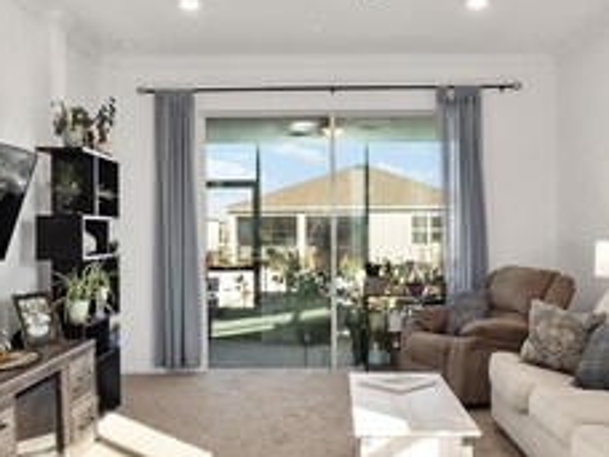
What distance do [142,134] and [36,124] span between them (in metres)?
1.51

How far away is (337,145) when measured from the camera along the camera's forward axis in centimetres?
636

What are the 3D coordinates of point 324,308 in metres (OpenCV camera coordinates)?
(0.20, 0.74, 6.42)

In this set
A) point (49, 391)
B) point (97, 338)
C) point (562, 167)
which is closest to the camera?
point (49, 391)

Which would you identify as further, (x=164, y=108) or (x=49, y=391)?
(x=164, y=108)

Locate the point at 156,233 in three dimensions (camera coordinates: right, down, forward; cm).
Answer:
(-129, 5, 619)

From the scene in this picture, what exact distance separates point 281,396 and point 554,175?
3.11 m

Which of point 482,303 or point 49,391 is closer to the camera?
point 49,391

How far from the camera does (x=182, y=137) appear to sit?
614 centimetres

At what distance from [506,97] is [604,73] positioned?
3.64 ft

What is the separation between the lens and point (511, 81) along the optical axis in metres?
6.21

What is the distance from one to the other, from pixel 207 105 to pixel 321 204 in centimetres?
135

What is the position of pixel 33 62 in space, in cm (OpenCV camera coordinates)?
(-180, -110, 476)

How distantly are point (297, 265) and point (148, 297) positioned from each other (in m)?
1.36

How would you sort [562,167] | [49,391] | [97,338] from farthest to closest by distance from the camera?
1. [562,167]
2. [97,338]
3. [49,391]

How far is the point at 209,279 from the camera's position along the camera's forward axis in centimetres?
645

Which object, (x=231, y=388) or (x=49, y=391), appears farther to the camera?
(x=231, y=388)

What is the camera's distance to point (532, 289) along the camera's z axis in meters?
5.42

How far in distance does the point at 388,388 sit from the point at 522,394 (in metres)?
0.82

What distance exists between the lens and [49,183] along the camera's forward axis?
4.92 m

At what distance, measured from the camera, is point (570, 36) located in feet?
18.2

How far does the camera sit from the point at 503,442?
4206 mm

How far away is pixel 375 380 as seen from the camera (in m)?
3.74
